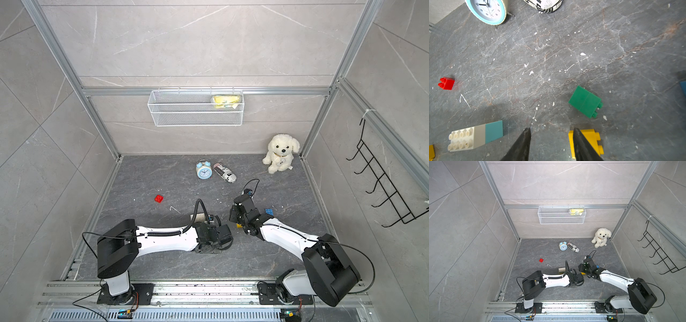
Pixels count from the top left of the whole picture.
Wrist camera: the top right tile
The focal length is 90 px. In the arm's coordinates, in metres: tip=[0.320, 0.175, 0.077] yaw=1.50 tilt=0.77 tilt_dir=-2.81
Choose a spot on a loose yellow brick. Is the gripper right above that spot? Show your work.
Loose yellow brick: pixel (591, 137)
Going straight down, the gripper lands at: (566, 121)
Error right in the picture: about 0.038 m
Error up in the picture: about -0.015 m
Picture right, in the arm's axes = (cos(yaw), sin(yaw)) = (cos(1.50), sin(1.50)) = (0.071, 0.997)
Picture up, in the arm's axes = (-sin(yaw), cos(yaw)) = (-0.997, 0.071)
Move = error right * picture right + error up * picture up = 0.038 * (0.071, 0.997) + (-0.015) * (-0.997, 0.071) = (0.018, 0.037) m
Target = tip + move = (0.320, 0.175) + (0.018, 0.037) = (0.338, 0.212) m
Distance to move = sqrt(0.018^2 + 0.037^2) = 0.041 m
Lined up (within 0.02 m)? 0.041 >= 0.02, so no
